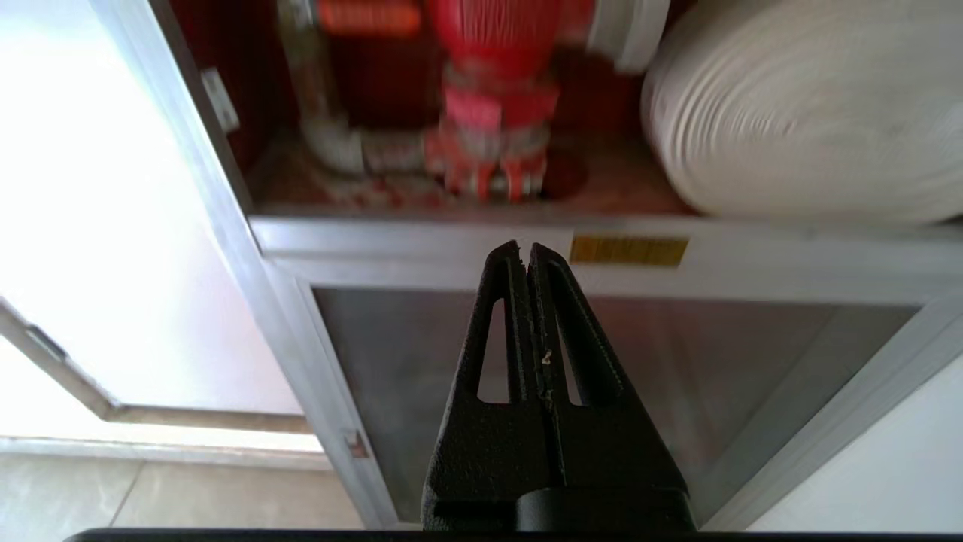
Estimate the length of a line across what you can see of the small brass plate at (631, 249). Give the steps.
True span ≈ 9.3 cm
Opposite edges: (570, 248), (685, 251)
Apparent span = √((685 − 570)² + (251 − 248)²) = 115 px
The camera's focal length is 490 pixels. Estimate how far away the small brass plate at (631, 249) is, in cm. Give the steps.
Distance = focal length × true span / apparent span = 490 × 9.3 / 115 = 39.6 cm
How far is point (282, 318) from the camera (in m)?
0.491
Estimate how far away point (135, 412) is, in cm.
111.7
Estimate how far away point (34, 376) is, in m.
0.984
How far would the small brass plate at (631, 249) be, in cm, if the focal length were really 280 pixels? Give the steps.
Distance = focal length × true span / apparent span = 280 × 9.3 / 115 = 22.6 cm
